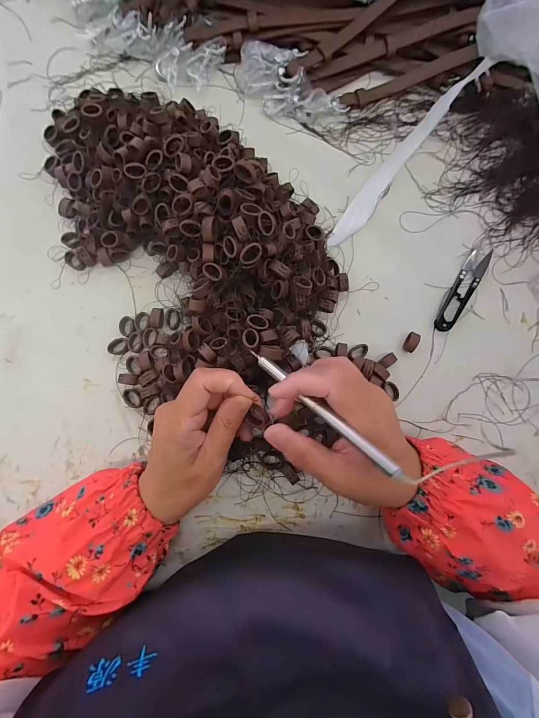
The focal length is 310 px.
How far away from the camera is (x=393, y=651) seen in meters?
0.184

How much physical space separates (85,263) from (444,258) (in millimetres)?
382

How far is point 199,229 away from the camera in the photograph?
0.277 meters

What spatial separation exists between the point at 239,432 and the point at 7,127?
42.6 cm

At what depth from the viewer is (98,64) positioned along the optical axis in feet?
1.170

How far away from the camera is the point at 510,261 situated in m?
0.338

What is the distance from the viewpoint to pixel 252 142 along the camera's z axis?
34.6cm

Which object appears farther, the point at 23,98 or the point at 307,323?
the point at 23,98

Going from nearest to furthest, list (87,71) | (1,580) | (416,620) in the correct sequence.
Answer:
(416,620) < (1,580) < (87,71)

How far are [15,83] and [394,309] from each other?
49.4 centimetres

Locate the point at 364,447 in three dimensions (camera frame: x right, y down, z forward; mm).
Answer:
(58, 54, 190)

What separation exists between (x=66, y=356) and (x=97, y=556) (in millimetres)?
194

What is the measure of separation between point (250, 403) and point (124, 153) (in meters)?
0.265

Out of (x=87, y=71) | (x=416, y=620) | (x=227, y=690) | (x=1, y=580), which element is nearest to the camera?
(x=227, y=690)

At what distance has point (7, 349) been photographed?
32.1 cm

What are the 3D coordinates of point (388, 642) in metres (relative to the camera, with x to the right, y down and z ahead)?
(0.072, 0.171, 0.188)

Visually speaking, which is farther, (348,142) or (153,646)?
(348,142)

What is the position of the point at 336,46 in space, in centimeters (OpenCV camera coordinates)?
(7.4, -34.4, 34.3)

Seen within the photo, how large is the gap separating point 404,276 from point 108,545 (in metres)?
0.362

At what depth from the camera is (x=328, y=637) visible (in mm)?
194

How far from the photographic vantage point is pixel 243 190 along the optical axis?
0.932 ft

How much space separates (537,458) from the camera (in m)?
0.317

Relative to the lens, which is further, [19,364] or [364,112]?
[364,112]
